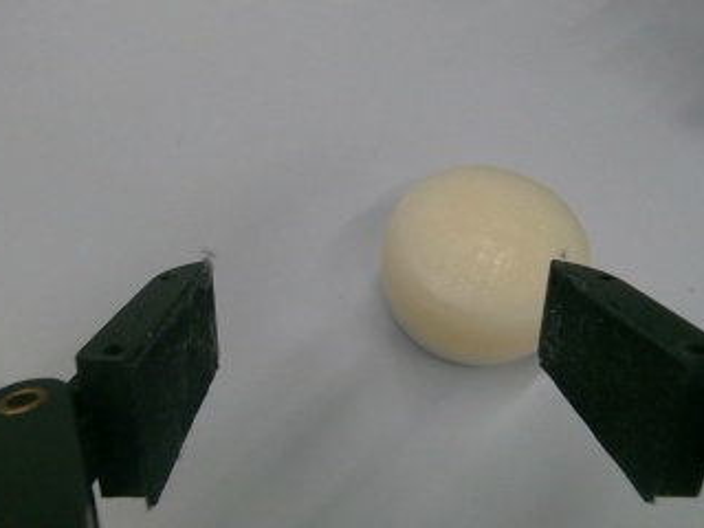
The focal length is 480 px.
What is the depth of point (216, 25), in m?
0.276
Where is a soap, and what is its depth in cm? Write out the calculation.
Location: (482, 225)
Endpoints: (425, 348), (526, 176)
Span in pixels = √((526 - 425)² + (348 - 176)²) = 199 px
Actual span ≈ 6.8 cm
Depth = focal length · actual span / span in pixels = 480 · 6.8 / 199 = 16.4 cm
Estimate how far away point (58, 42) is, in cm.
27.1
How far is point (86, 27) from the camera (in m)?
0.278
